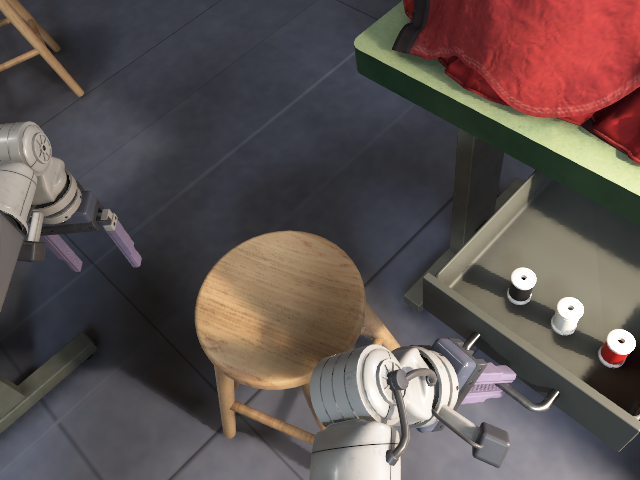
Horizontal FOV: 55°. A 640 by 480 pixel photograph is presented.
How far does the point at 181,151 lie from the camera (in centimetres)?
185.1

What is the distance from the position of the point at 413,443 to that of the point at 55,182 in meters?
0.91

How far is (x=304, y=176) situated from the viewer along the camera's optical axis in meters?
1.73

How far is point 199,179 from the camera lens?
5.833 feet

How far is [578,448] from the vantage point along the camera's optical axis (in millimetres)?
1232

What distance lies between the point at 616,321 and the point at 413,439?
2.252 ft

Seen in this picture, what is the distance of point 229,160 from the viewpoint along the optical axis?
5.916 feet

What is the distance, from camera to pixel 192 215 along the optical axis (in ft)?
5.60

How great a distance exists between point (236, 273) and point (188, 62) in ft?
4.20

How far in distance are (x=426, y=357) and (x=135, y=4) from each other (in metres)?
2.20

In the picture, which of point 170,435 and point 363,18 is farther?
point 363,18

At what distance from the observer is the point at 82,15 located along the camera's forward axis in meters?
2.32

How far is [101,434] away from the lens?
138.9 cm

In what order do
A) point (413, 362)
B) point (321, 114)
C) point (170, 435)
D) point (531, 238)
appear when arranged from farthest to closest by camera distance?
point (321, 114)
point (170, 435)
point (531, 238)
point (413, 362)

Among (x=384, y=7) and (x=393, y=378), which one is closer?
(x=393, y=378)

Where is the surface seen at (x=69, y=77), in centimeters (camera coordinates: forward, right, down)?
(200.6, -82.6, -53.6)

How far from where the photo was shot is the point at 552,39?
65.5 cm

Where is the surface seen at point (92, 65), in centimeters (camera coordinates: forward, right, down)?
(214.5, -80.2, -61.5)

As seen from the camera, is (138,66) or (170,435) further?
(138,66)

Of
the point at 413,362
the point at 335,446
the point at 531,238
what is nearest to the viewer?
the point at 335,446

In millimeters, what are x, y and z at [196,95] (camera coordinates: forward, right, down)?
(1982, -402, -471)

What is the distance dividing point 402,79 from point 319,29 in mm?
1363

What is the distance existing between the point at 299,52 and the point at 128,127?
61.1cm
